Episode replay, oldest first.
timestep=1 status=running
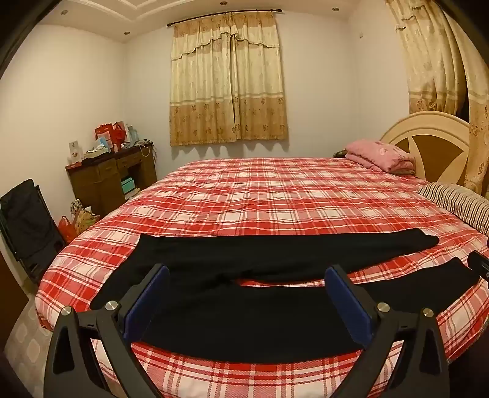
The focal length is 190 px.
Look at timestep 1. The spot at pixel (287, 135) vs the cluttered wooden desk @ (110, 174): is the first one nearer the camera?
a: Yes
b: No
b
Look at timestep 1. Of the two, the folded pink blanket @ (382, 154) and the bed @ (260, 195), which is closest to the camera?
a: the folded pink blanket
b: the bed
b
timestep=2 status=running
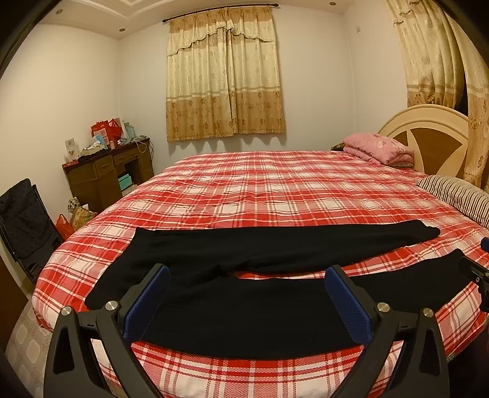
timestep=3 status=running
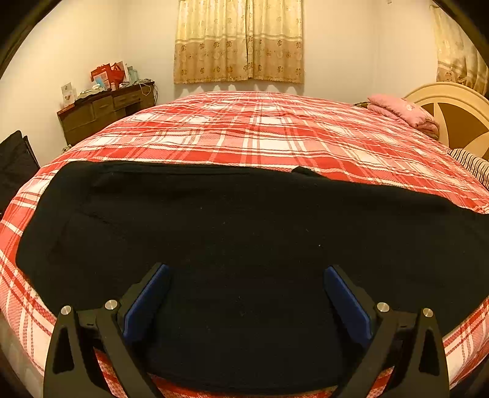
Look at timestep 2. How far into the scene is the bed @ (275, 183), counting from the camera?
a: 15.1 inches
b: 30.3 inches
b
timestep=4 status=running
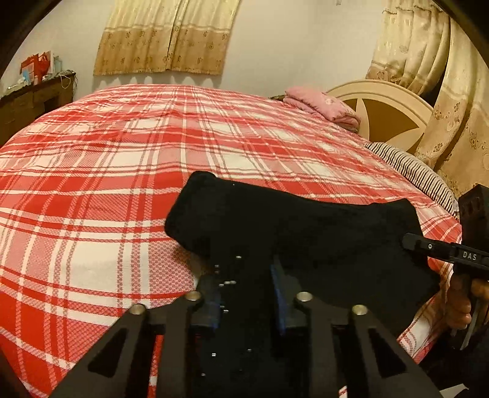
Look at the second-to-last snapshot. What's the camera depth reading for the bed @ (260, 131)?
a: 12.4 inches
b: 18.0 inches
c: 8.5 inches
a
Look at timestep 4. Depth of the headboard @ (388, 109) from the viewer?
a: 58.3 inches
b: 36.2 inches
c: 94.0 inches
b
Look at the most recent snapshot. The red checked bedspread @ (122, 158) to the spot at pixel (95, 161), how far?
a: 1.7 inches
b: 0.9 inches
a
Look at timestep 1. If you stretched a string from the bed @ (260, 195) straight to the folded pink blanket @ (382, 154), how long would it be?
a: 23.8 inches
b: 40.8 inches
b
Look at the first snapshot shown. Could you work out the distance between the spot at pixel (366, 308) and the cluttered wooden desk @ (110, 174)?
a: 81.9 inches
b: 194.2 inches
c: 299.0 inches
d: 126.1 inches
a
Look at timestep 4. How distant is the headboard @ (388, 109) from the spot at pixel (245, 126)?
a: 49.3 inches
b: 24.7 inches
a
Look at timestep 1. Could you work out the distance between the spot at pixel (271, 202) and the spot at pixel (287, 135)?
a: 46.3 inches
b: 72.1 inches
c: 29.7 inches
b
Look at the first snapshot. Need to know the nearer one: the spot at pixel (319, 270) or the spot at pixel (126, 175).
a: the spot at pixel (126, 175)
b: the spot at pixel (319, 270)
b
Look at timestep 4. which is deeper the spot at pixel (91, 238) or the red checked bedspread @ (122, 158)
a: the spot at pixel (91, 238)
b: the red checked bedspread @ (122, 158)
b
